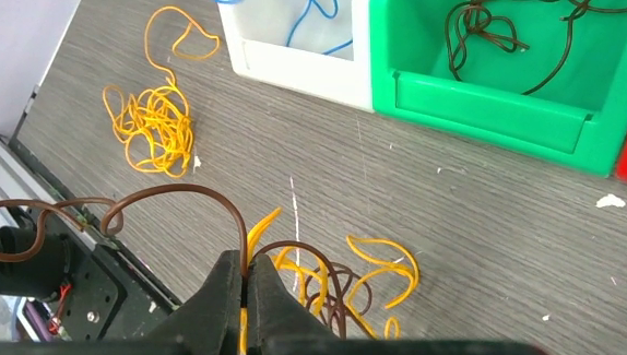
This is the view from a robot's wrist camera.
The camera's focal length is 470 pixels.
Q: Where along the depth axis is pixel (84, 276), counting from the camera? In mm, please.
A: 409 millimeters, roughly.
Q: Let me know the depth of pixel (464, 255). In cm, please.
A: Approximately 26.7 centimeters.
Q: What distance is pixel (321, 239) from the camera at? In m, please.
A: Close to 0.312 meters.
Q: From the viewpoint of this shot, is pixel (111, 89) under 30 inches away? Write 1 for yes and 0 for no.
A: 1
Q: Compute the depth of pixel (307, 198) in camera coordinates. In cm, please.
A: Roughly 32.6 centimeters.
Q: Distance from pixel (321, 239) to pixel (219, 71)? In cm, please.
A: Looks like 18.3 centimeters.
